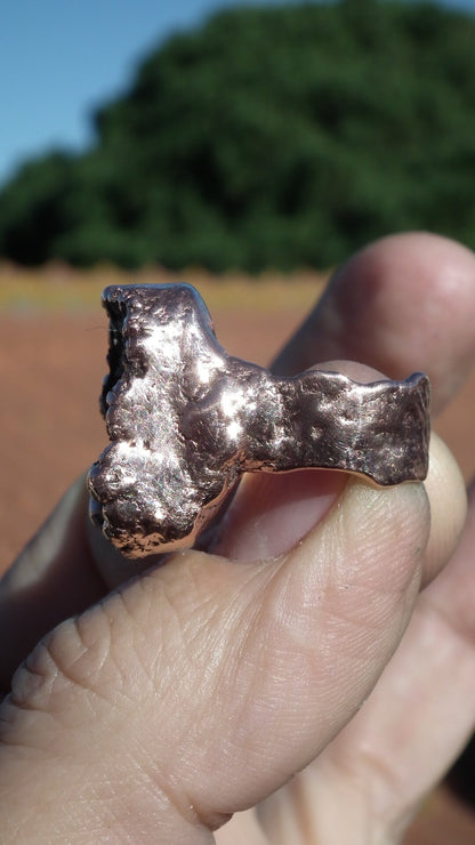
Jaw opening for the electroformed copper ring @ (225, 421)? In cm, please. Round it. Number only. 2
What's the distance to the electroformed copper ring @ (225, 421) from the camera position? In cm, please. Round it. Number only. 11
